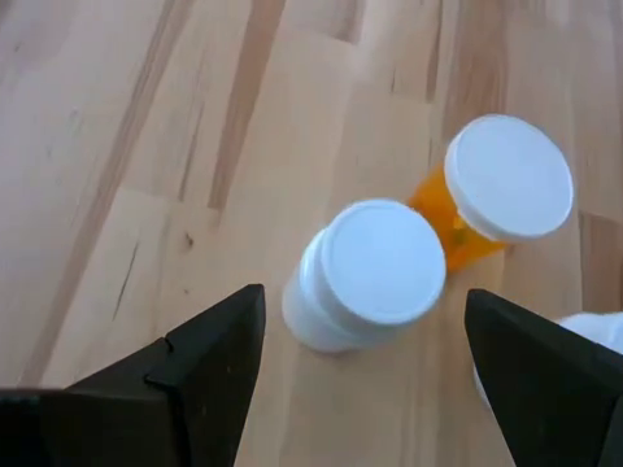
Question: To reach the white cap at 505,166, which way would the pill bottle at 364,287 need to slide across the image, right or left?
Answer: Right

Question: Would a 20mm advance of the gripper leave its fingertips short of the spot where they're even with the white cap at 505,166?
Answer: Yep

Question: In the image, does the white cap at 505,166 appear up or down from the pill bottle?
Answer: Up

